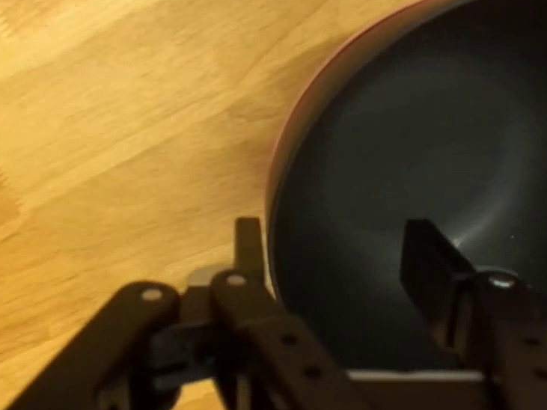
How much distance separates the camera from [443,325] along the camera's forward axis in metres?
0.14

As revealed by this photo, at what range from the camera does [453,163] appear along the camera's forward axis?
0.29m

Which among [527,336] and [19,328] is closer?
[527,336]

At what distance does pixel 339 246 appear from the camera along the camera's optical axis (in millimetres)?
295

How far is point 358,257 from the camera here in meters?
0.30

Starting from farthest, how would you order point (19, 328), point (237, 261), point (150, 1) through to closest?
1. point (19, 328)
2. point (150, 1)
3. point (237, 261)

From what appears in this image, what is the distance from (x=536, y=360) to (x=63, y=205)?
270mm

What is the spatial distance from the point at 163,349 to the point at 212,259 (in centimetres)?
20.7

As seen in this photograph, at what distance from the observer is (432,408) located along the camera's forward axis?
0.300 ft

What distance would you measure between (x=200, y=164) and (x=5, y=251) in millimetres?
131

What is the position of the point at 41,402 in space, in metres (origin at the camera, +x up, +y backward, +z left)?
(-0.031, -0.085, 0.037)

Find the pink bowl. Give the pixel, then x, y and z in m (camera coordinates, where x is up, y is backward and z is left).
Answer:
(510, 143), at (0.031, -0.280, -0.117)

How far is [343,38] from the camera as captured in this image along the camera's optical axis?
10.87 inches

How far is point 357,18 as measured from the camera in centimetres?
27.3

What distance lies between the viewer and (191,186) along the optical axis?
304mm

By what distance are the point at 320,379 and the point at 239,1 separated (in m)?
0.22

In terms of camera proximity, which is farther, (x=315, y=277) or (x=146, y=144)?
(x=146, y=144)

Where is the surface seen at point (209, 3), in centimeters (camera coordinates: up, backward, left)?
(10.1, -27.0, 3.2)
